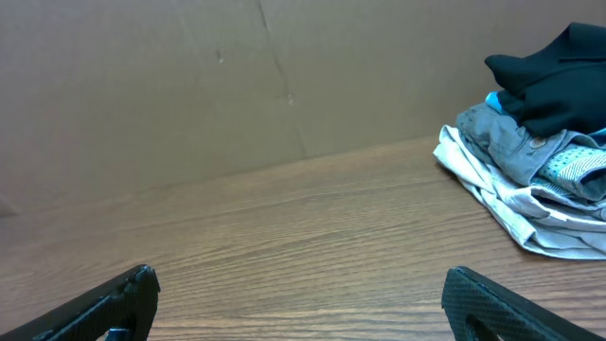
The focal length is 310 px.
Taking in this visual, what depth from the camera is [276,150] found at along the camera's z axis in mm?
644

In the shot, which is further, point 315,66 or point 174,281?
point 315,66

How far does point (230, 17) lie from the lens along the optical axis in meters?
0.53

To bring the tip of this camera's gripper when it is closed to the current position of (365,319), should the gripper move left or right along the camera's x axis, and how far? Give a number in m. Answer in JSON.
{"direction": "right", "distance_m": 0.061}

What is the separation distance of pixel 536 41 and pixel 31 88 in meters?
0.95

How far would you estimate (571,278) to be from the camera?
0.870 feet

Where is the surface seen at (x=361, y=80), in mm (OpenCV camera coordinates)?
(111, -162, 557)

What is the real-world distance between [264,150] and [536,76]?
46.1cm

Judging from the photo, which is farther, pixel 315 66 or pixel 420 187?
pixel 315 66

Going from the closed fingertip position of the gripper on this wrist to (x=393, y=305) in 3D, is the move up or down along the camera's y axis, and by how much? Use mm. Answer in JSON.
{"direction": "down", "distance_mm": 94}

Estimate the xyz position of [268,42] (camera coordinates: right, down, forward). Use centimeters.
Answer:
(-5.6, -22.4, 54.0)

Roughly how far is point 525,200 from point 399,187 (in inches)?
7.38

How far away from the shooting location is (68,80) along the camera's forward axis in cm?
61.1

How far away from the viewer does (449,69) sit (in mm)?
533

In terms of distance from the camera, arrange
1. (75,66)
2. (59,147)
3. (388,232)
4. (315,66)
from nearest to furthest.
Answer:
(388,232) < (315,66) < (75,66) < (59,147)

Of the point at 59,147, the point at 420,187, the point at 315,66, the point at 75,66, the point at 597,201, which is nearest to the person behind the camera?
the point at 597,201

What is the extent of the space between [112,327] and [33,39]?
736 mm

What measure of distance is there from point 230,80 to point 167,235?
30.1 cm

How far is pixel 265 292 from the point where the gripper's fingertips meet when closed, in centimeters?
27.5

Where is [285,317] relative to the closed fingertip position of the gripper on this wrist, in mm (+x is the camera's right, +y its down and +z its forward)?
(-15, 115, 214)

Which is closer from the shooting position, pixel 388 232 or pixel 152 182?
pixel 388 232

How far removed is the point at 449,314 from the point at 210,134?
60.7 cm

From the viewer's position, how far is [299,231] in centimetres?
43.2

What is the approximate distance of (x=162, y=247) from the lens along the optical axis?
1.610ft

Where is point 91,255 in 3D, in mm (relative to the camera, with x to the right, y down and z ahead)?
(-361, 149, 526)

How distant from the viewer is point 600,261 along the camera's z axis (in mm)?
271

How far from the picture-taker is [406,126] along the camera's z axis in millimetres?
592
